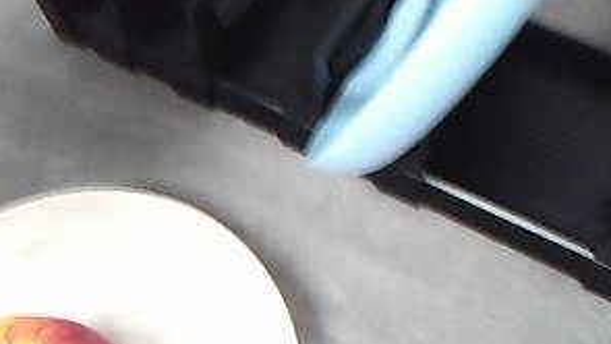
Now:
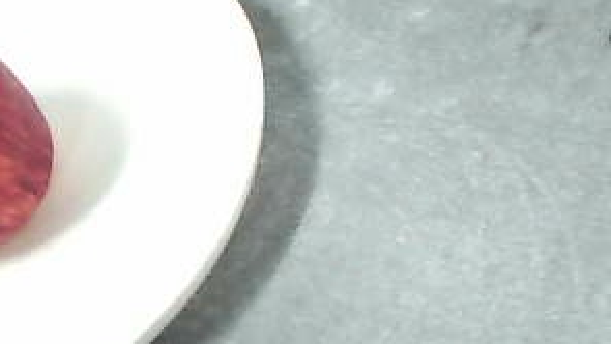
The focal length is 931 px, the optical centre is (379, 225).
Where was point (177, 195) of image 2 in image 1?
out of view
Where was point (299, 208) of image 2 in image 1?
out of view
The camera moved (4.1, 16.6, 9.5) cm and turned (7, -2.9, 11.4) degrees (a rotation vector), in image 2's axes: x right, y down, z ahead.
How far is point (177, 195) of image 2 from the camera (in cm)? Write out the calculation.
Same point in image 1: out of view, so can't triangulate
Depth by eye ≈ 28.7 cm
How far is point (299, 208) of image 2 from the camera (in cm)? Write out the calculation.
Same point in image 1: out of view, so can't triangulate
Depth by eye ≈ 28.7 cm
